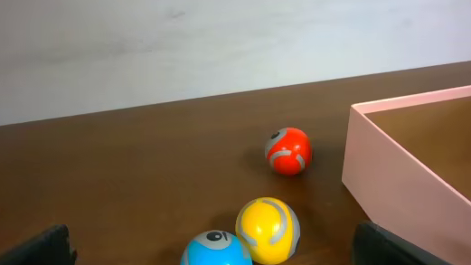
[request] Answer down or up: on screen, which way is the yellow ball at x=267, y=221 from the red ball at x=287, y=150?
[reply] Down.
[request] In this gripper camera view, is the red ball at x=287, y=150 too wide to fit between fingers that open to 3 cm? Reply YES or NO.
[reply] YES.
